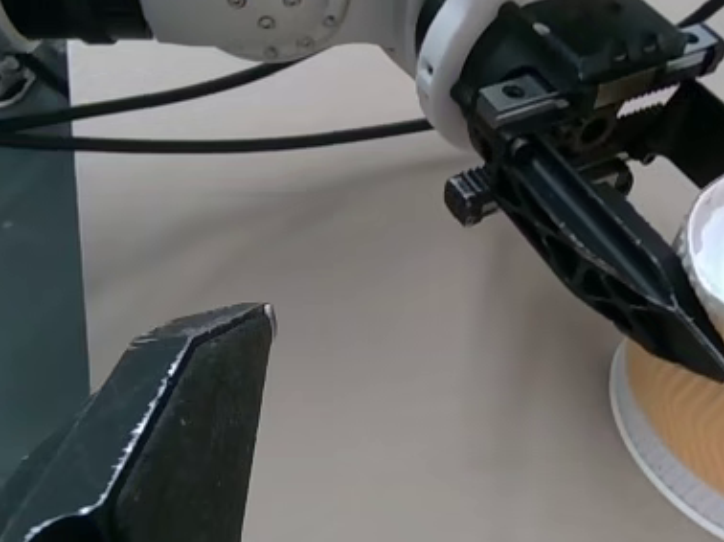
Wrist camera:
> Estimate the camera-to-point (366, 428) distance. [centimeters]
about 23.8cm
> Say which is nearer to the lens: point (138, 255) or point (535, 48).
point (535, 48)
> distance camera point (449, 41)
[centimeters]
about 20.0cm
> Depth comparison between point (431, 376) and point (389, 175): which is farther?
point (389, 175)
